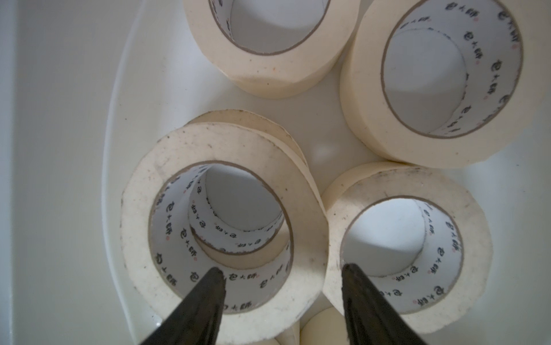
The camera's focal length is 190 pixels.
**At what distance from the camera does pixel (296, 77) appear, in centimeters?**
Estimated at 12.8 cm.

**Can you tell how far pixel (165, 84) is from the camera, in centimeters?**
17.0 cm.

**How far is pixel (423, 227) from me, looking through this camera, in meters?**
It's about 0.166 m away.

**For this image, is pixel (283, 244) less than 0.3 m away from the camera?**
Yes.

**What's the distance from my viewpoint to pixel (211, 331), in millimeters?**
The camera is 82 mm from pixel (211, 331).

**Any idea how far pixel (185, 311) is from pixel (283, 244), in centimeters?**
approx 8.1 cm

